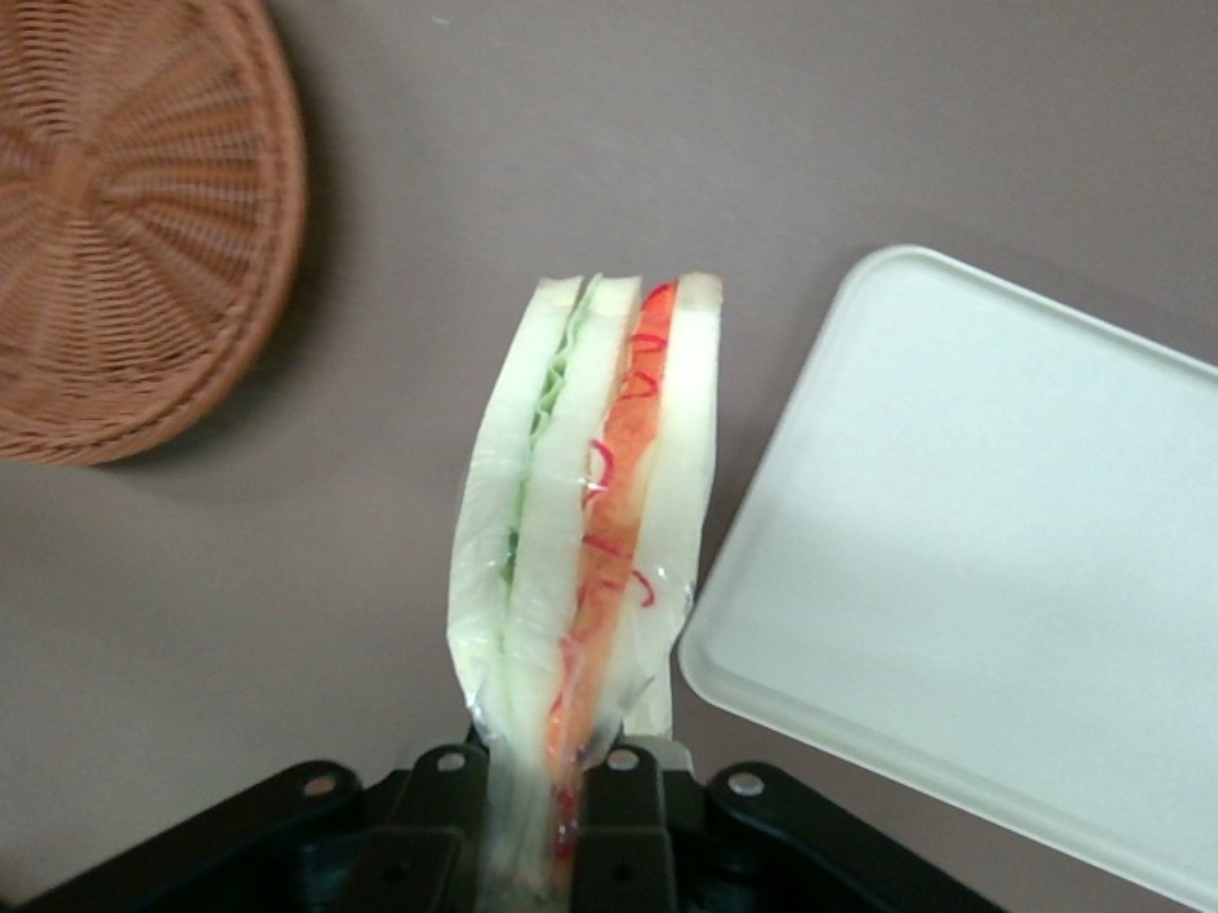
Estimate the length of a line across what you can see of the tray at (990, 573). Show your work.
Physical size ~ 26.9 cm
Edge pixels: (940, 797), (1136, 335)
Apparent size = sqrt((1136 - 940)**2 + (797 - 335)**2) = 502 px
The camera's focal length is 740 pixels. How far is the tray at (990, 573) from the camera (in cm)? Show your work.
Depth = focal length * physical size / apparent size = 740 * 26.9 / 502 = 39.7 cm
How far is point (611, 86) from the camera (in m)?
0.369
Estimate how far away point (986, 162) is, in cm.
35.8
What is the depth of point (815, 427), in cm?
38.8
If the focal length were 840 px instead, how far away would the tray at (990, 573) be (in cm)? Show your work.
Depth = focal length * physical size / apparent size = 840 * 26.9 / 502 = 45.0 cm
